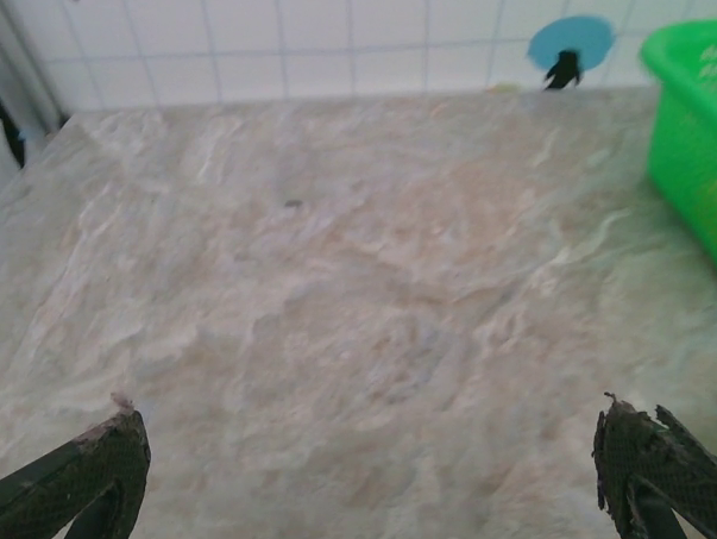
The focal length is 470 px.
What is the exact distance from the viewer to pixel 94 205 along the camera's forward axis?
0.379 metres

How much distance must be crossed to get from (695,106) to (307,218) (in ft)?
0.840

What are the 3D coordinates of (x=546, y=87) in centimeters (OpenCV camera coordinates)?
(21.3, -20.6, 52.4)

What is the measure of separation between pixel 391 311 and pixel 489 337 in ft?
0.198

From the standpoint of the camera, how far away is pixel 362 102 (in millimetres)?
479

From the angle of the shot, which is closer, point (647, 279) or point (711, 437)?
point (711, 437)

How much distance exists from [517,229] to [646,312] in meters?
0.100

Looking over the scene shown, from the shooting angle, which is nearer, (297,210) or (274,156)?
(297,210)

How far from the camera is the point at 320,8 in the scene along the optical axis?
1.520 ft

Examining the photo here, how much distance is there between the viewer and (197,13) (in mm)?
463

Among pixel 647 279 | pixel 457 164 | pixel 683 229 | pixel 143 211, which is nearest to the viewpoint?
pixel 647 279

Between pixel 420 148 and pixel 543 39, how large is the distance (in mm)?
207

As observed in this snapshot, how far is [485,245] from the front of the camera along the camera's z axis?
1.067 ft

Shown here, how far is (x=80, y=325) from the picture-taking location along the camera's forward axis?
0.292 m

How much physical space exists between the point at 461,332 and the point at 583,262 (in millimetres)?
105

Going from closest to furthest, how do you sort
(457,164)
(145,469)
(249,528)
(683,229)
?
(145,469) < (249,528) < (683,229) < (457,164)

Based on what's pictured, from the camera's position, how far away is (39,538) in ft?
0.212

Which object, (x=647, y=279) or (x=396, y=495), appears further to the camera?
(x=647, y=279)

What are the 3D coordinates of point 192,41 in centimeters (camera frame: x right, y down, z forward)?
(-17.1, -23.5, 48.1)

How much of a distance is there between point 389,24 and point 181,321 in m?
0.365

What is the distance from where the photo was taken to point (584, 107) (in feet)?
1.491

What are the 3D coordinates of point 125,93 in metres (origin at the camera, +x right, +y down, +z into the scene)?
(-0.258, -0.195, 0.518)

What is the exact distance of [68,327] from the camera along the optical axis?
0.292 meters
